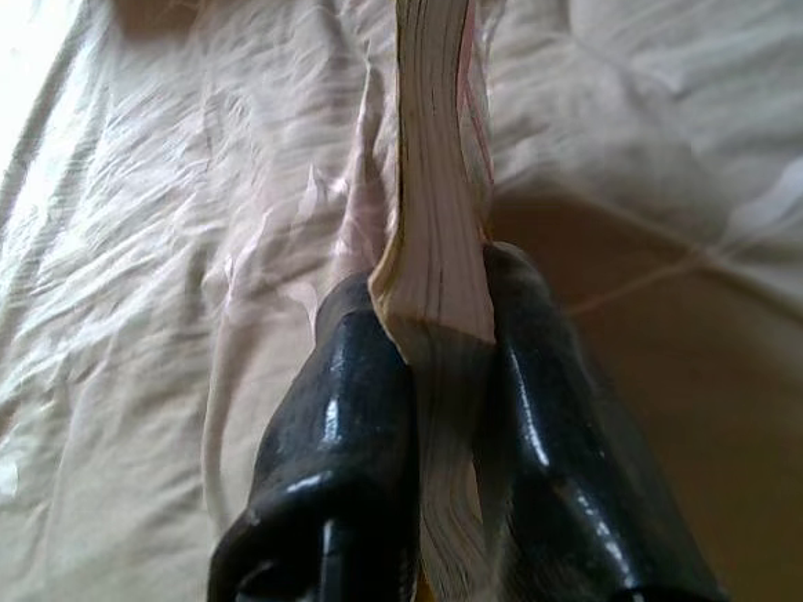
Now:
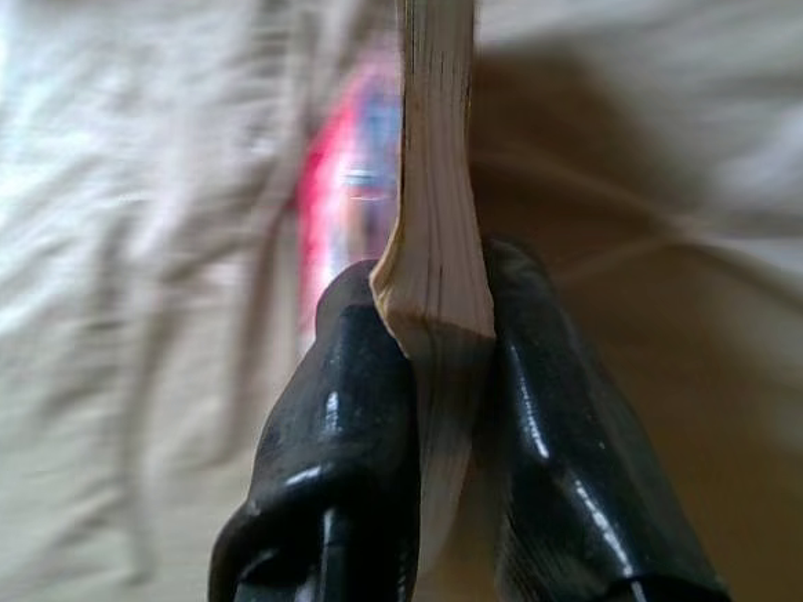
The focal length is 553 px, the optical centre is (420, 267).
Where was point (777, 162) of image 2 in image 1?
[780, 203]
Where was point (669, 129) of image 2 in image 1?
[692, 175]
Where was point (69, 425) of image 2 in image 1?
[156, 424]
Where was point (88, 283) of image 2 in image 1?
[172, 299]
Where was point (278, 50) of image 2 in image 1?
[346, 102]
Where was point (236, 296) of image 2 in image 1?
[313, 311]
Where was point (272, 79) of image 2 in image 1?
[342, 126]
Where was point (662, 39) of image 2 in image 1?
[685, 102]
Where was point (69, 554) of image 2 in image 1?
[157, 535]
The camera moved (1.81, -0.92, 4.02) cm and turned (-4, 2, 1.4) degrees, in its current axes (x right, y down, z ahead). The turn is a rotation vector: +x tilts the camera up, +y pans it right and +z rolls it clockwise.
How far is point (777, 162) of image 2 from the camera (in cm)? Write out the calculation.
In image 1: (780, 203)
Lens distortion: small
With the camera's turn undone = (780, 203) rotated by (4, -2, -1.4) degrees = (755, 157)
Disparity in x = 755 − 777 = -22 px
Pixels from centre = 755 − 420 = 335 px
Depth = (focal length × move right − pixels from centre × move ahead) / disparity = (553 × 1.81 − 335 × 4.02) / (-22) = (1000.93 − 1346.7) / (-22) = -345.77 / (-22) = 15.7 cm
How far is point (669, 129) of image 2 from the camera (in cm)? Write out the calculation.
In image 1: (692, 175)
Lens distortion: small
With the camera's turn undone = (692, 175) rotated by (4, -2, -1.4) degrees = (669, 130)
Disparity in y = 130 − 129 = 1 px, too small to triangulate
Estimated depth ≈ 18.1 cm
